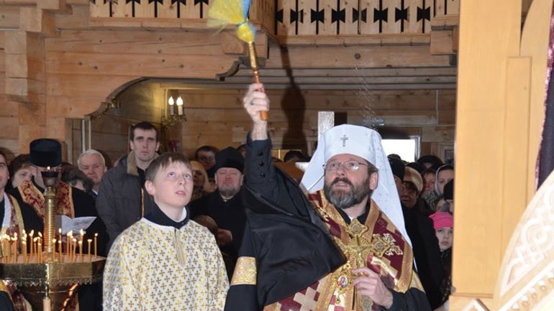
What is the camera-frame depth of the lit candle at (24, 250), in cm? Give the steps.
Edge pixels: (24, 237), (24, 262)
Actual size parallel to the image plane ≈ 14.2 cm
Size in the image = 262 - 237 = 25 px
Focal length ≈ 790 px
Distance from the camera = focal length · actual size / size in the image = 790 · 14.2 / 25 = 448.7 cm
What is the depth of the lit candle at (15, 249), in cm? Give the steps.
Edge pixels: (14, 233), (16, 262)
Actual size parallel to the image plane ≈ 16.3 cm
Size in the image = √((16 - 14)² + (262 - 233)²) = 29 px
Distance from the camera = focal length · actual size / size in the image = 790 · 16.3 / 29 = 444.0 cm
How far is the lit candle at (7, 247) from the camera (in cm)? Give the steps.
Edge pixels: (7, 235), (6, 262)
Actual size parallel to the image plane ≈ 15.3 cm
Size in the image = √((7 - 6)² + (262 - 235)²) = 27 px
Distance from the camera = focal length · actual size / size in the image = 790 · 15.3 / 27 = 447.7 cm
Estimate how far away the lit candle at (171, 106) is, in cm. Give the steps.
Edge pixels: (171, 96), (171, 115)
Actual size parallel to the image plane ≈ 32.8 cm
Size in the image = 115 - 96 = 19 px
Distance from the camera = focal length · actual size / size in the image = 790 · 32.8 / 19 = 1363.8 cm
